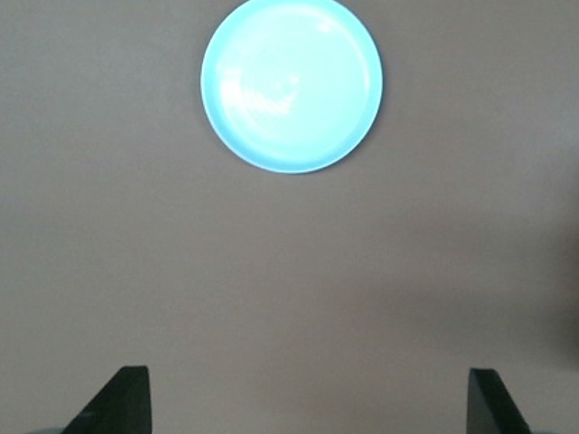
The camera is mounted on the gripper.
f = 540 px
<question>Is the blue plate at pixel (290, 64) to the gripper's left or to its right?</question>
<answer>left</answer>
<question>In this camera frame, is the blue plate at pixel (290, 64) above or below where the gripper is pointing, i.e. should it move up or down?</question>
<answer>up</answer>
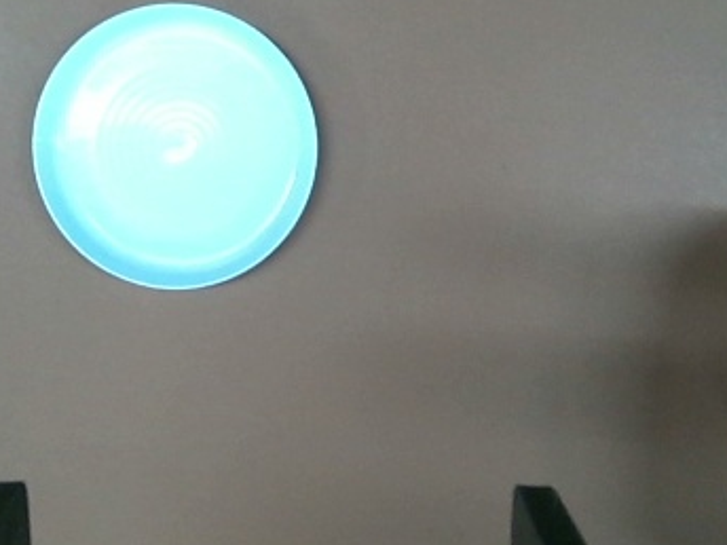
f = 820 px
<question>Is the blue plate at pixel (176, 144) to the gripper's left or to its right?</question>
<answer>left</answer>
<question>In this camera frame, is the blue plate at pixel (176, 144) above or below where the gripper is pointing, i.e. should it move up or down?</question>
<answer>up</answer>
